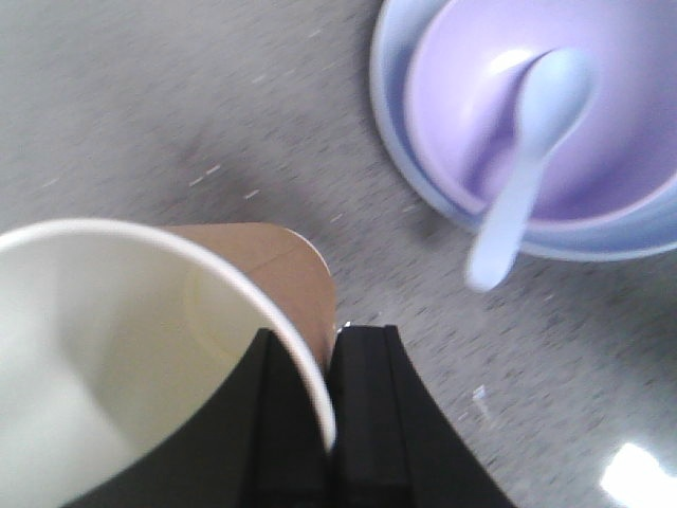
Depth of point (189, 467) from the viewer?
Roughly 6.6 cm from the viewpoint.
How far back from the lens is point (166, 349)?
The camera is 16.5 cm from point (166, 349).
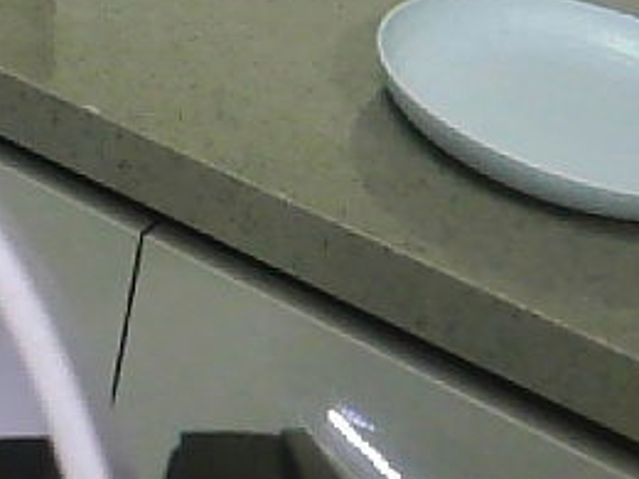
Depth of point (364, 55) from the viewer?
Roughly 74.0 cm from the viewpoint.
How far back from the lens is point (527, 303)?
The camera is 56.4 cm from point (527, 303).
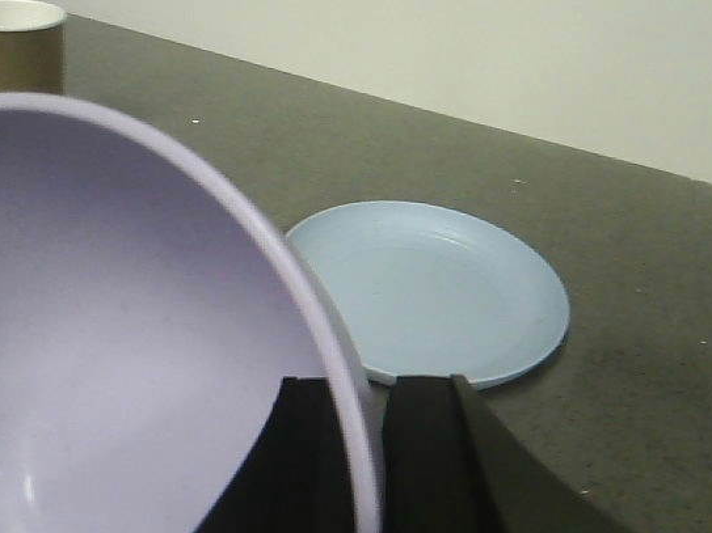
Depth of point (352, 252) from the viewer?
Roughly 53.4 cm from the viewpoint.
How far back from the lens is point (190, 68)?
The camera is 89.5 cm from point (190, 68).
